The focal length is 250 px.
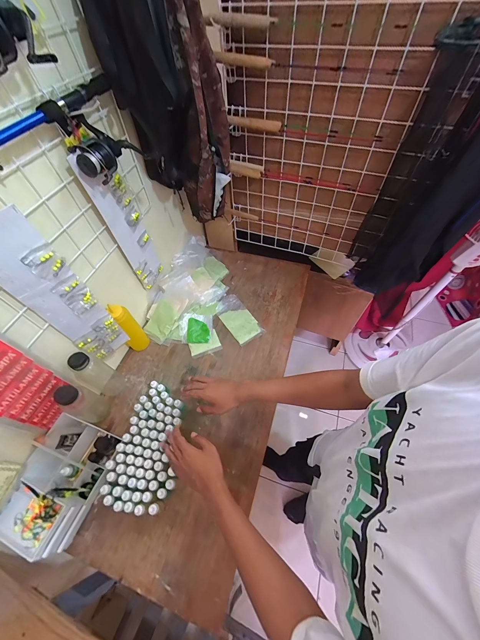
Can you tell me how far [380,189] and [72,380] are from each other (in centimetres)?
94.8

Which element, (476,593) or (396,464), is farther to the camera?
(396,464)

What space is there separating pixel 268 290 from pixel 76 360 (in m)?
0.618

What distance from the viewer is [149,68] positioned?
437 millimetres

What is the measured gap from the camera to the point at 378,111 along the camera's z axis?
0.559 meters

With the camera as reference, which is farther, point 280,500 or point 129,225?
point 280,500

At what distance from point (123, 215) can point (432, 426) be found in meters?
0.688

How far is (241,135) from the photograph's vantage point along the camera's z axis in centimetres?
71.7

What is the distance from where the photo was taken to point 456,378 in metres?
0.233

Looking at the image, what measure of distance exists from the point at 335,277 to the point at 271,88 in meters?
0.669

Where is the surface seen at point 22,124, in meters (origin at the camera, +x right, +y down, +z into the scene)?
(-0.335, -0.302, 0.378)

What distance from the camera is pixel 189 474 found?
0.470m

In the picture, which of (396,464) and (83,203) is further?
(83,203)

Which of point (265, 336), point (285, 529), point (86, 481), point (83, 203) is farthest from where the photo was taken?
point (285, 529)

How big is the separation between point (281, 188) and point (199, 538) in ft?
3.148

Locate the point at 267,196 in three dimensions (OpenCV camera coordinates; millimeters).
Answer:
(93, -423, 837)

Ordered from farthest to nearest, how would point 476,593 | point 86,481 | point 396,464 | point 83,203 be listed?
point 86,481 → point 83,203 → point 396,464 → point 476,593

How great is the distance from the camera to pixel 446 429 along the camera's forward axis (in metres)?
0.213

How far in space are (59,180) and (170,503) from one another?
2.334 ft

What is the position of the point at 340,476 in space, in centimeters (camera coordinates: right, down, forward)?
(13.7, 21.4, 33.6)

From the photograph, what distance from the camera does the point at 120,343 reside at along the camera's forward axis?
69.2 cm

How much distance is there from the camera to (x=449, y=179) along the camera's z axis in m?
0.544

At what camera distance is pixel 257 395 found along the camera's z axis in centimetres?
51.5
